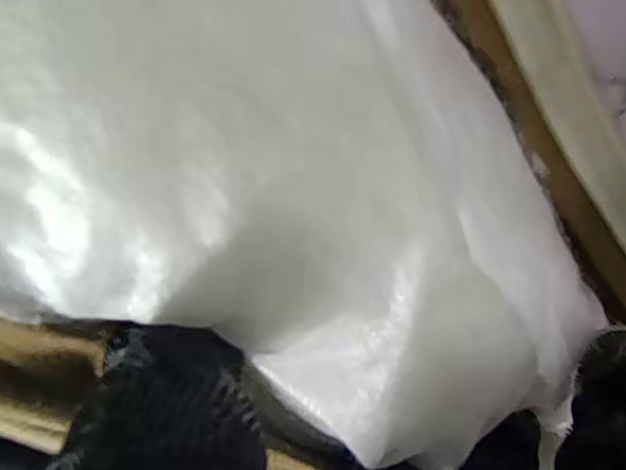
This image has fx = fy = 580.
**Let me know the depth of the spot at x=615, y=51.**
10.6 cm

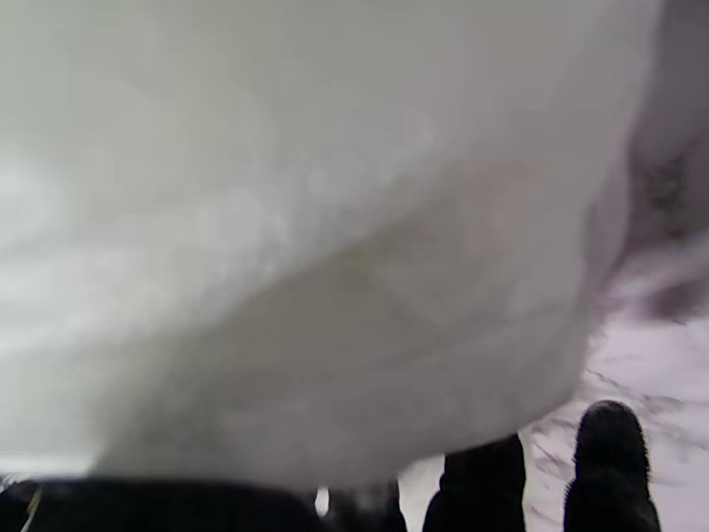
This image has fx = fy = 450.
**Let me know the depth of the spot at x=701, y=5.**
9.2 cm

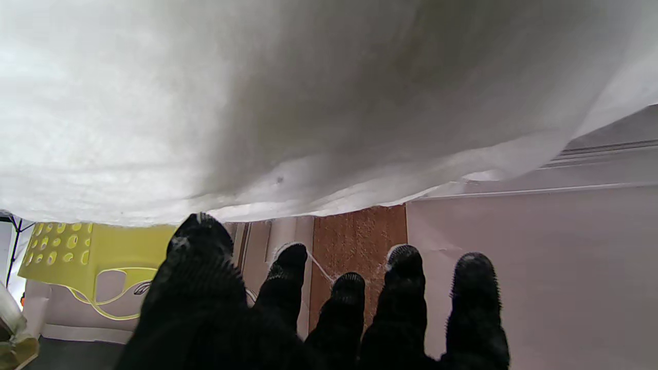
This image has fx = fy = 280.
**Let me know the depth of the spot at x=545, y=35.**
6.2 cm

